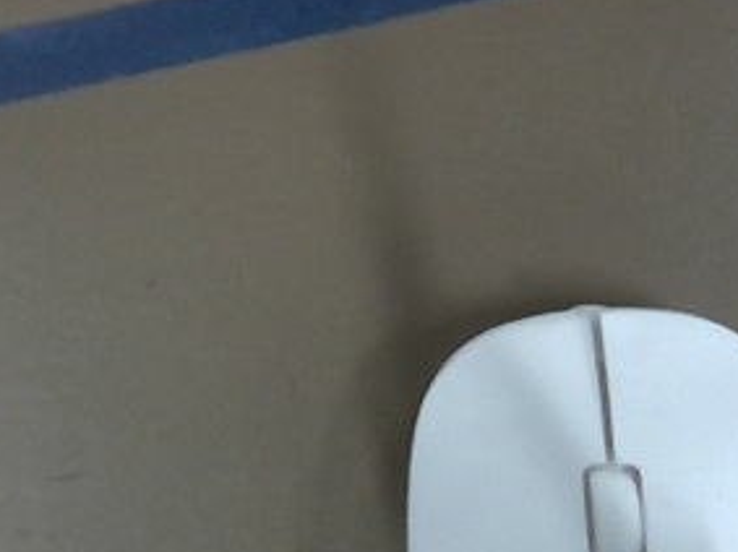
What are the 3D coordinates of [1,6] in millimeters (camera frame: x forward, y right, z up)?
(175, -52, 38)

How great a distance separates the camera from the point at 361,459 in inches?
7.28

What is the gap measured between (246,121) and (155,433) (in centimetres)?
4.9

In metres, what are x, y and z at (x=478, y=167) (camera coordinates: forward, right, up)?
(0.176, 0.016, 0.016)

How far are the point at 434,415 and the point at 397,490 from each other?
0.02 m

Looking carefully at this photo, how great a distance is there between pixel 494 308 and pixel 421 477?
0.03m

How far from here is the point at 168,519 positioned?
0.19 m

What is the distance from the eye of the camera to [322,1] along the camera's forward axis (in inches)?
6.81

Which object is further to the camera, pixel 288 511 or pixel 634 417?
pixel 288 511

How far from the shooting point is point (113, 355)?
0.18 m

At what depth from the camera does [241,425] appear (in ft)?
0.60

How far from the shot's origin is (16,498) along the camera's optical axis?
18.8cm

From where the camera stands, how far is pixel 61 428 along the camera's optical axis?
0.18m

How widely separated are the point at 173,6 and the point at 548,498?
0.09m

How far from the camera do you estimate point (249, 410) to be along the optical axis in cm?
18.4

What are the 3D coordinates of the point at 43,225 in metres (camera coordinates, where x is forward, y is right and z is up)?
(0.180, -0.047, 0.007)

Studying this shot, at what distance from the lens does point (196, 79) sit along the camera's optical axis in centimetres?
17.6

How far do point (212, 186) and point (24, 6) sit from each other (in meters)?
0.04
